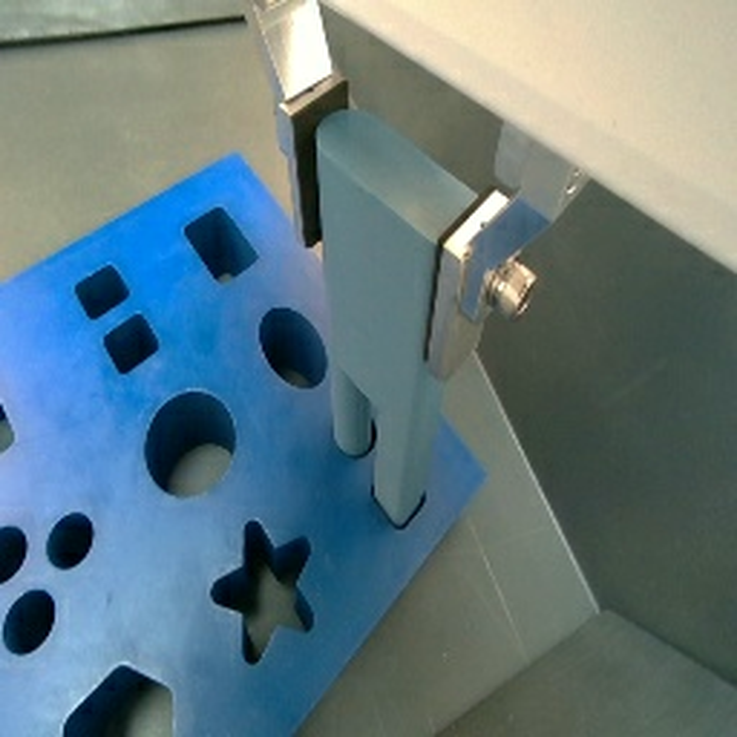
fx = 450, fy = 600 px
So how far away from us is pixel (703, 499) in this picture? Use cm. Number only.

22

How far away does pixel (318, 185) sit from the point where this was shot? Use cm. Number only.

14

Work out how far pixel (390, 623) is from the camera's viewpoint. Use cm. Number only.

25

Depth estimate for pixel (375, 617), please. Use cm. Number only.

20

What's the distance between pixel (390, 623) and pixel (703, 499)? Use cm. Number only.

17

